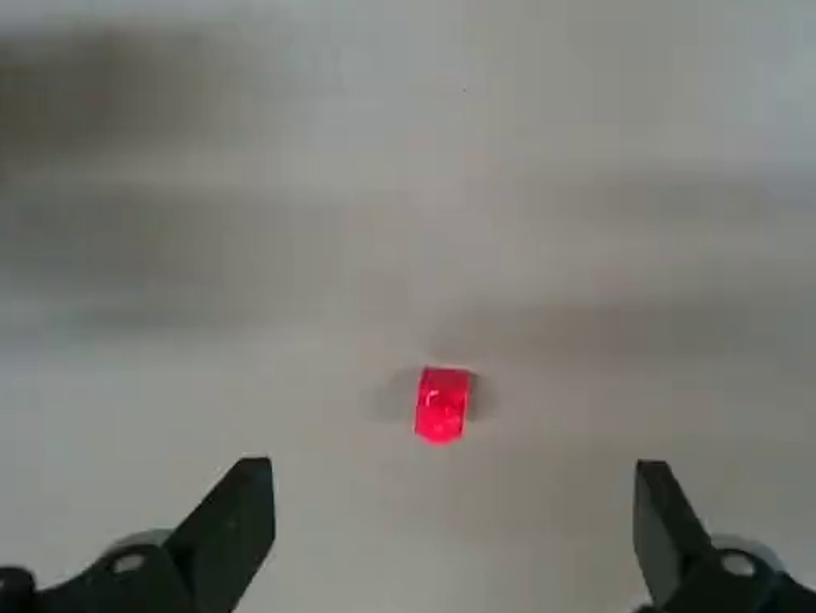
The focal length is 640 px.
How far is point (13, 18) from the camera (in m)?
0.376
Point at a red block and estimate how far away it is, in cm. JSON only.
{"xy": [443, 402], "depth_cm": 39.8}
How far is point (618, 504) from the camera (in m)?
0.439
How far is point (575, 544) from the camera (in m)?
0.445
